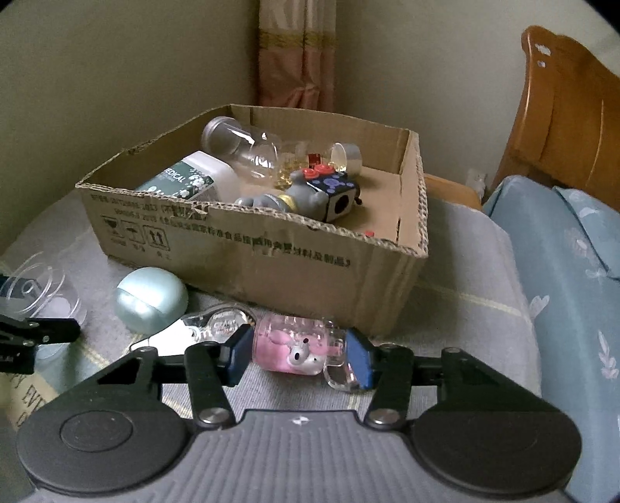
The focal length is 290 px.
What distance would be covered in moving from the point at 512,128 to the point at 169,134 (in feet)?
3.615

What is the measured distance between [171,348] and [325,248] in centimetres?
11.1

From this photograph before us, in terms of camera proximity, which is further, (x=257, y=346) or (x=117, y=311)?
(x=117, y=311)

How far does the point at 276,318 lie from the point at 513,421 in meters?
0.129

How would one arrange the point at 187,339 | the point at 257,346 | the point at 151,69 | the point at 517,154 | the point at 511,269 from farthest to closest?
the point at 517,154
the point at 151,69
the point at 511,269
the point at 187,339
the point at 257,346

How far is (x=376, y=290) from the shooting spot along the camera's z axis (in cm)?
15.0

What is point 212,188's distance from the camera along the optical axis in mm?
211

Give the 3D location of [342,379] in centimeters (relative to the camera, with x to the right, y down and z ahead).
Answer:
(2.6, 6.9, 16.2)

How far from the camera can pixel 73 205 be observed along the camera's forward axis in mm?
284

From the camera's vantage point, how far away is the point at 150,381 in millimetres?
68

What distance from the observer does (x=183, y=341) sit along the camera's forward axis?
0.165 m

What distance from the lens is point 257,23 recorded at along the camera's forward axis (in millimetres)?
668

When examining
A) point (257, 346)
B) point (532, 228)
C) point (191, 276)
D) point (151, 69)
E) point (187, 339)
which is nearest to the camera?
point (257, 346)

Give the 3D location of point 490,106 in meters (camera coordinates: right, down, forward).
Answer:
(0.737, -0.616, 0.810)

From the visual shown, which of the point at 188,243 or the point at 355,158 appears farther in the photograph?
the point at 355,158

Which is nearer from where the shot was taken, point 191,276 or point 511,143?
point 191,276

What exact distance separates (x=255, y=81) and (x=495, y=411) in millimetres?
1033

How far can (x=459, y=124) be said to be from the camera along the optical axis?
2.998 feet

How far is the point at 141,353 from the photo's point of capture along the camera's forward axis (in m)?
0.083

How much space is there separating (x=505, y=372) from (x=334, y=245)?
0.165 metres

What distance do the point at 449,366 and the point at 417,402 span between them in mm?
93

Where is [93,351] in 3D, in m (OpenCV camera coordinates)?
(-0.148, 0.062, 0.160)

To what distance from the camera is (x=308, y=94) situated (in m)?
0.766
